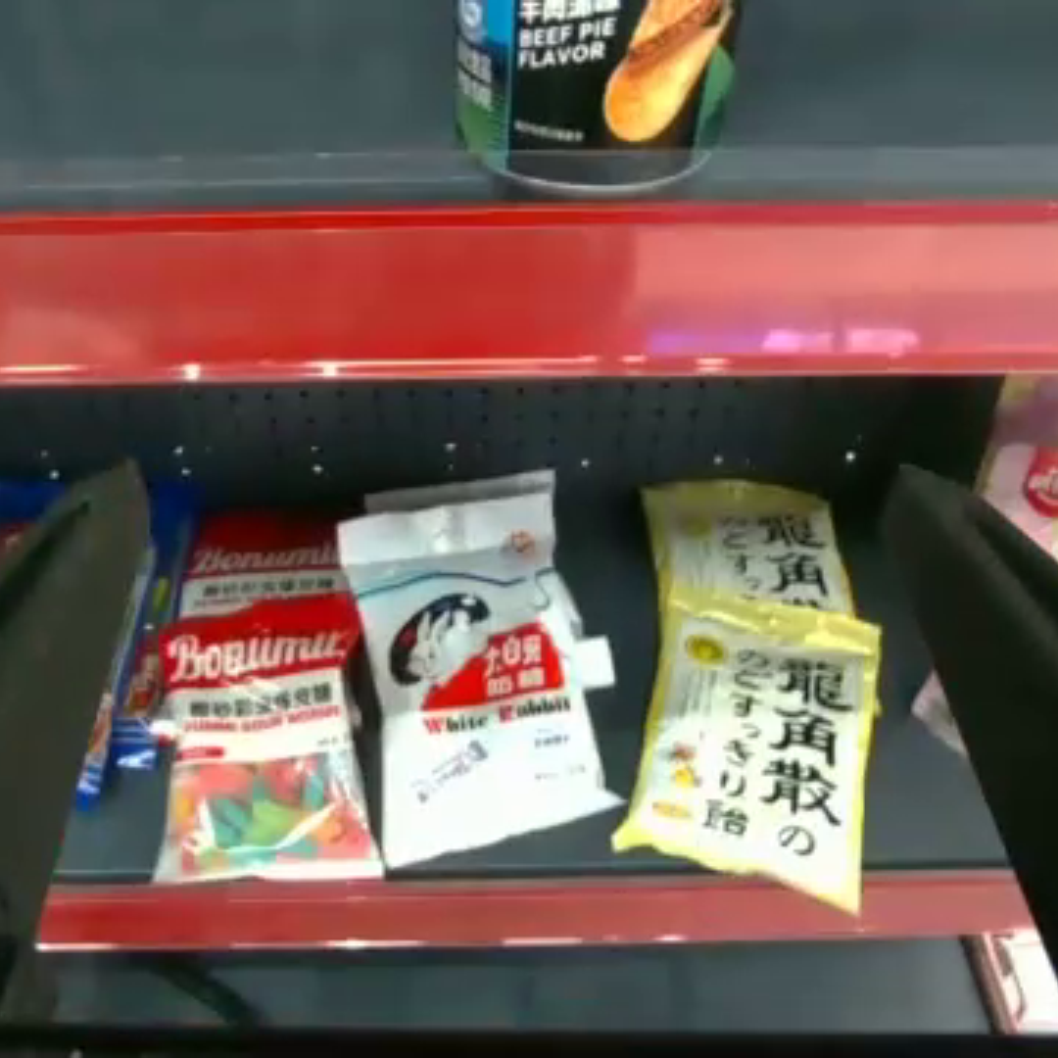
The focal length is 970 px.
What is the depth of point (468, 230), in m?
0.220
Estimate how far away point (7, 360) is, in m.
0.230
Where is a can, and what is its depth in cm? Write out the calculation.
Pixel: (595, 77)
Endpoints: (456, 96), (727, 96)
Apparent span = 727 − 456 = 271 px
Physical span ≈ 6.1 cm
Distance from the camera = focal length × physical span / apparent span = 970 × 6.1 / 271 = 21.8 cm
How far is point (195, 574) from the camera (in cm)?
66.7
